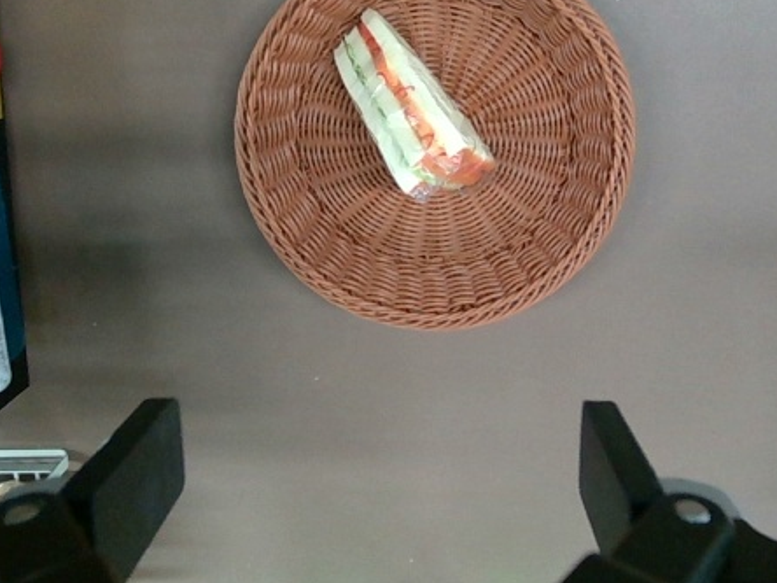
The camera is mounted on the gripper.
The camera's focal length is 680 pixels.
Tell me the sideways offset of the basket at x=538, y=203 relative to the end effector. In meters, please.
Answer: 0.096 m right.
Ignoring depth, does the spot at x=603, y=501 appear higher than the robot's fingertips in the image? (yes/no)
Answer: No.
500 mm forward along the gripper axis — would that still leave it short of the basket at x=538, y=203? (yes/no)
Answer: No.
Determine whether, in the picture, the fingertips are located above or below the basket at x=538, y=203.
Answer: Below.
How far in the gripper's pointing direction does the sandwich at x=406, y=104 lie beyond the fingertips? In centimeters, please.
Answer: ~29.7 cm.
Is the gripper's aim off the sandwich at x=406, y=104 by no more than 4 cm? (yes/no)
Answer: No.
